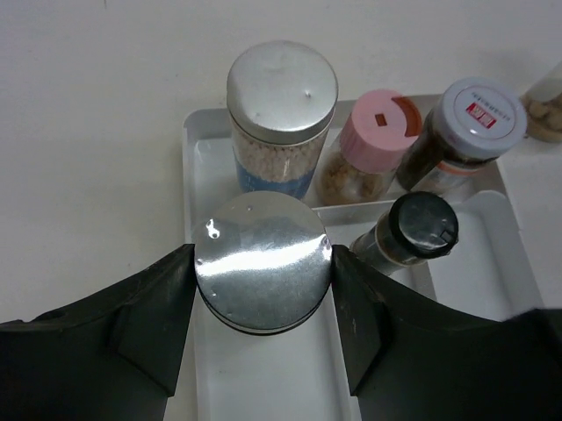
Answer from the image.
the shiny silver cap near x=264, y=249 camera distance:
140 millimetres.
the shiny silver cap near x=264, y=249 width estimate:
54 millimetres.
point-to-point distance the shiny silver cap near x=264, y=249–the tray near x=287, y=376:
169 millimetres.
camera-to-tray near x=287, y=376 distance:
265 millimetres.
